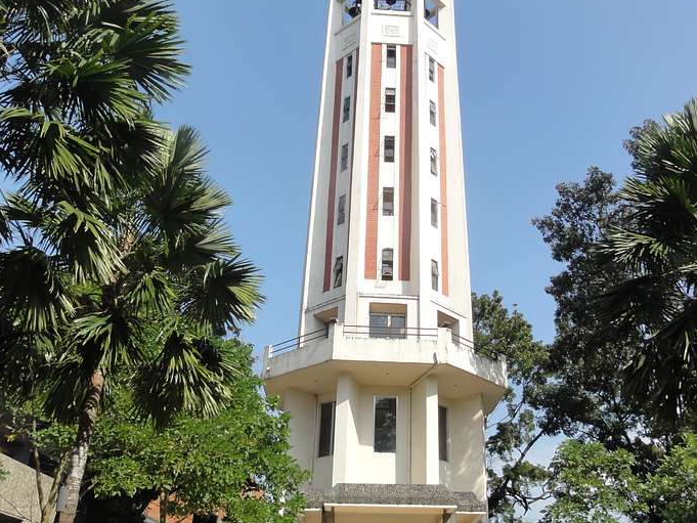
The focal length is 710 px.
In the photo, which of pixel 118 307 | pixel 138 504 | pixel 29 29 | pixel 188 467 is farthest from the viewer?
pixel 138 504

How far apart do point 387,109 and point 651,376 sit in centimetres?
2068

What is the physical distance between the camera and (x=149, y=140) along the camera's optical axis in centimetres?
1117

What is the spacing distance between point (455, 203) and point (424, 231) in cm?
300

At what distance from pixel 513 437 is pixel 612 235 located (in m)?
26.1

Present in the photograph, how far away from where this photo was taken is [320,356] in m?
26.4

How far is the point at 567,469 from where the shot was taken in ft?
84.5

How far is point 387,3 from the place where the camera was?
117 ft

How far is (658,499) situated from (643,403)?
10618 millimetres

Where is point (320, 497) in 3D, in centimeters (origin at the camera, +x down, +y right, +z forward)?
(812, -92, 2468)

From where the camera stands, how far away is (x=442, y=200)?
31.1 meters

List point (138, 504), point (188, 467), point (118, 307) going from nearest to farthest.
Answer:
point (118, 307)
point (188, 467)
point (138, 504)

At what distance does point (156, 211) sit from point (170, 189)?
1.59 feet

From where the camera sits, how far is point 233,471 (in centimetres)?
2075

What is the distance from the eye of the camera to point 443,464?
91.0 feet

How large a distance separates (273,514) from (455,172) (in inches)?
667

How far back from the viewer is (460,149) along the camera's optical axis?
1265 inches

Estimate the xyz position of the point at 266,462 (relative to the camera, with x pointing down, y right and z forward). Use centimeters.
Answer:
(607, -246, 2181)

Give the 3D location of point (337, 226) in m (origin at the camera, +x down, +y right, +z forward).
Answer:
(-1.54, -0.47, 31.06)

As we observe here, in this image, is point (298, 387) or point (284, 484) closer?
point (284, 484)

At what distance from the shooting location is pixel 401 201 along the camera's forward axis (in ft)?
99.3

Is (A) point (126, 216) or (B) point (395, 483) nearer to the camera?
(A) point (126, 216)

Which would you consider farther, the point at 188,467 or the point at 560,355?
the point at 560,355
